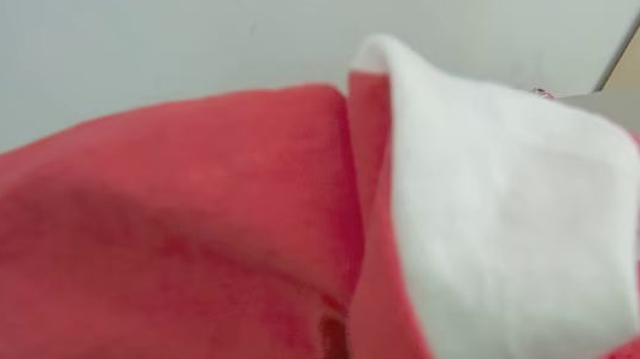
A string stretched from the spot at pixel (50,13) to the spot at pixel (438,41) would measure 0.63 m.
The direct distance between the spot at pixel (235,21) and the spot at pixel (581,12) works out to 0.92 m.
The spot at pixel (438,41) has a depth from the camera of 1.06 m.
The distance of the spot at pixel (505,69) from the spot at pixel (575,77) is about 0.38 m.
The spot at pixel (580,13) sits 1.34 m from the camera.
